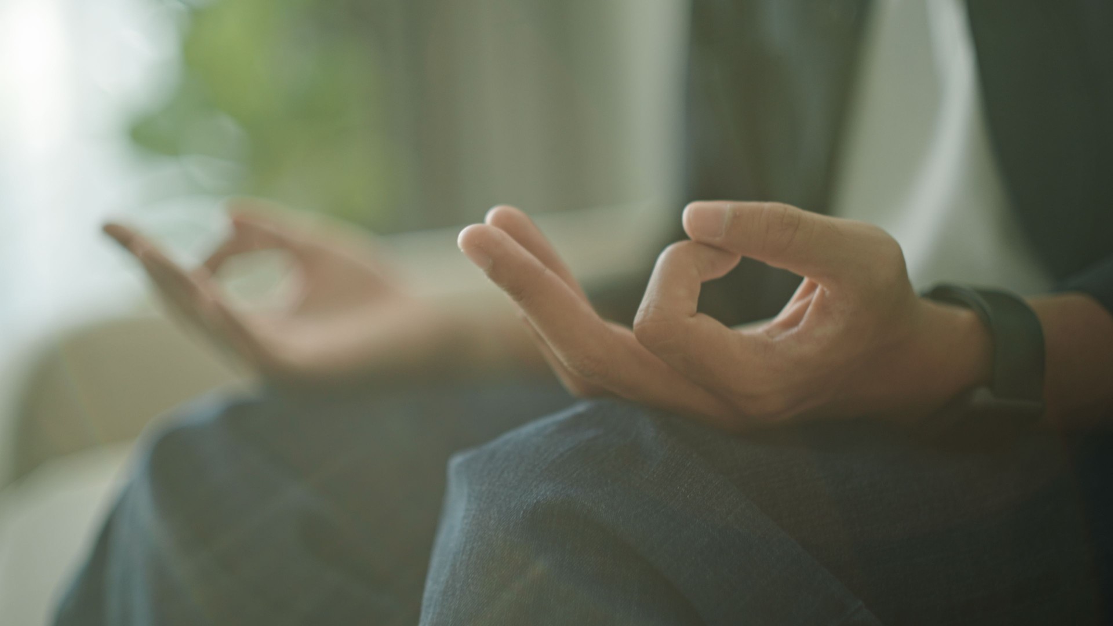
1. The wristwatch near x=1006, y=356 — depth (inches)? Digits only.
10.5
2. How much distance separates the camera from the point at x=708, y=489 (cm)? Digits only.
22.8
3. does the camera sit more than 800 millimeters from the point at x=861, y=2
No
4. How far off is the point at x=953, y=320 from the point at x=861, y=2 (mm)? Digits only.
159
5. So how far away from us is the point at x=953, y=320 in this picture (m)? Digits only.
0.275
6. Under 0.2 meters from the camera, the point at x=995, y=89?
No
